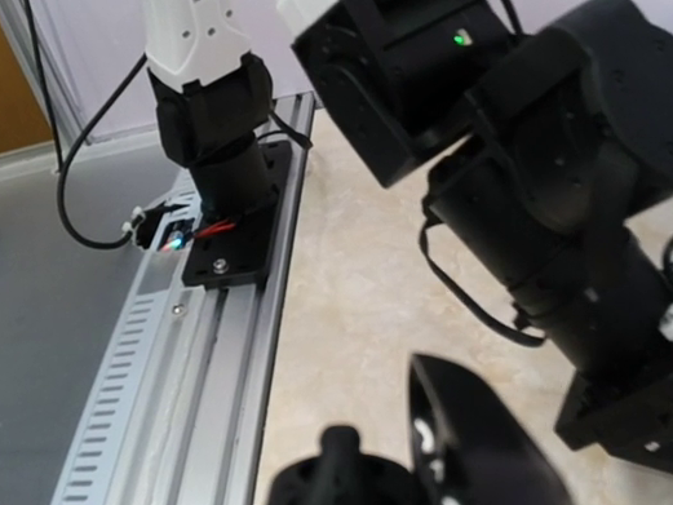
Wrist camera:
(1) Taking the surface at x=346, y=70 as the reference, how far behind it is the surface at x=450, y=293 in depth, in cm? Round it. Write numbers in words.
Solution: eighteen centimetres
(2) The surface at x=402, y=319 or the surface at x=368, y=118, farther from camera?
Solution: the surface at x=402, y=319
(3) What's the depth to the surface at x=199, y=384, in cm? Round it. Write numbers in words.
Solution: forty-two centimetres
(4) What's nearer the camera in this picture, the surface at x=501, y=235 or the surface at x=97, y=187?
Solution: the surface at x=501, y=235
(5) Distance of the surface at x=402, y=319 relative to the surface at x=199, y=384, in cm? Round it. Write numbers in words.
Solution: fourteen centimetres
